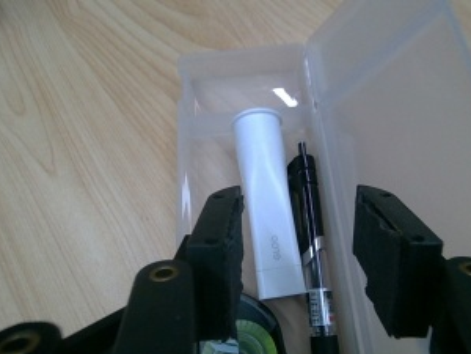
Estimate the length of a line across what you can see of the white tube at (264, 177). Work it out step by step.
True span ~ 9.0 cm
Endpoints: (254, 108), (282, 297)
Apparent span = sqrt((282 - 254)**2 + (297 - 108)**2) = 191 px
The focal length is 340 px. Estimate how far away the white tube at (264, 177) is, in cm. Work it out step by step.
Distance = focal length * true span / apparent span = 340 * 9.0 / 191 = 16.0 cm
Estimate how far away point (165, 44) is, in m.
0.219
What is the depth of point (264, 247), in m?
0.154
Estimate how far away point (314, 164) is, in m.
0.180
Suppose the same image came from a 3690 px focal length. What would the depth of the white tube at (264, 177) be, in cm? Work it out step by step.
Distance = focal length * true span / apparent span = 3690 * 9.0 / 191 = 173.9 cm
